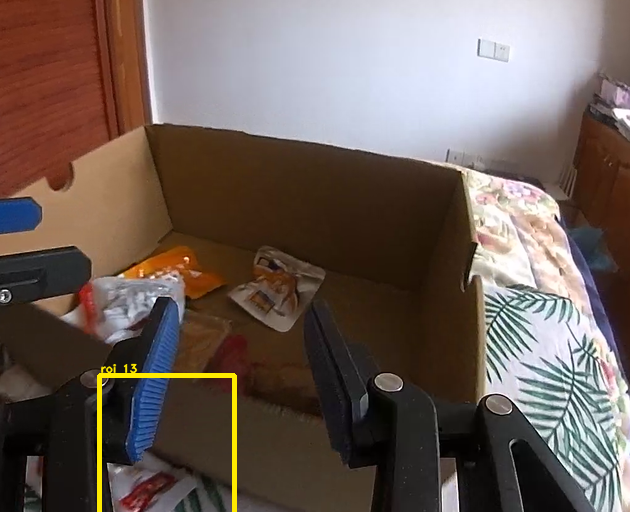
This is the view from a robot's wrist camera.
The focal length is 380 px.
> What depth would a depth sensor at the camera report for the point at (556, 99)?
5.2 ft
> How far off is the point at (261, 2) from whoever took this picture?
5.3 ft
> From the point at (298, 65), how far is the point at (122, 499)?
6.5 ft
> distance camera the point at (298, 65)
5.9 ft
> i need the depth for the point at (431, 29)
5.1 ft
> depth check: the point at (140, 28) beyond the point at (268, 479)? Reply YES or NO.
YES
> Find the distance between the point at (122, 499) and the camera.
0.5 ft
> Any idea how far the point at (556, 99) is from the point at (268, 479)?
7.0 ft
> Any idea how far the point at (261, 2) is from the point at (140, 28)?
2.4 ft
